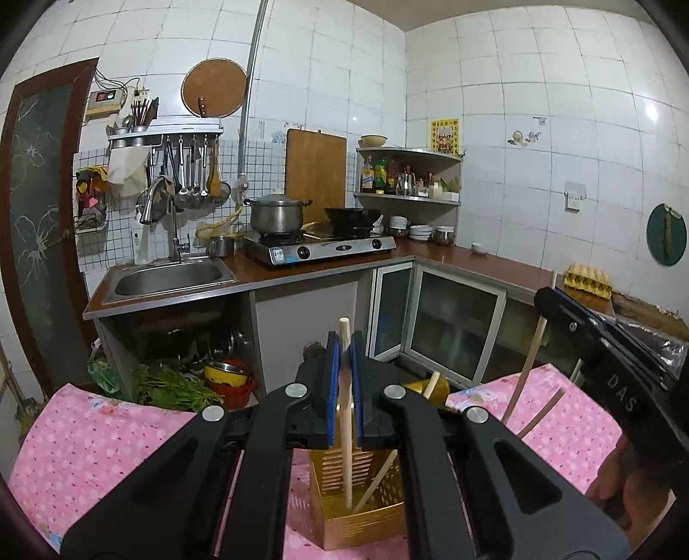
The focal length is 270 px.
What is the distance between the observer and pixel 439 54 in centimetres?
150.3

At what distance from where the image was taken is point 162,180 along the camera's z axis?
0.85 m

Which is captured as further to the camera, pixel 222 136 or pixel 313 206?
pixel 313 206

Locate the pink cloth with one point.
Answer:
(86, 435)

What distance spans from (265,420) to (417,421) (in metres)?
0.04

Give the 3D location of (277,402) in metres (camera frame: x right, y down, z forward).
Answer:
(-0.020, 0.037, 0.070)

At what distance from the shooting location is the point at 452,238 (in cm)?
177.8

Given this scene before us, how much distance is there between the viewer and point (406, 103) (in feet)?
6.18

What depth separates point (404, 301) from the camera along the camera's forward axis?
1.50 meters

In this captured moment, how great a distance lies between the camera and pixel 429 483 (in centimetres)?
4.2

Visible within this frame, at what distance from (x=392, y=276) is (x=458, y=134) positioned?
3.954 feet

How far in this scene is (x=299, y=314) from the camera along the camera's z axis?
3.656 ft

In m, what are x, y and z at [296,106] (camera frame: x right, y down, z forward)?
(-0.285, -1.008, 1.351)

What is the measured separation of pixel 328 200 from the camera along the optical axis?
5.394 ft

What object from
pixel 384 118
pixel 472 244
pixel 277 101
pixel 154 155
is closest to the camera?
pixel 154 155

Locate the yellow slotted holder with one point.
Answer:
(366, 521)

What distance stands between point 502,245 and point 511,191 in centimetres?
36.2

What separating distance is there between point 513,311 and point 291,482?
45.95 inches

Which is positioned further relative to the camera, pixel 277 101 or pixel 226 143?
pixel 277 101
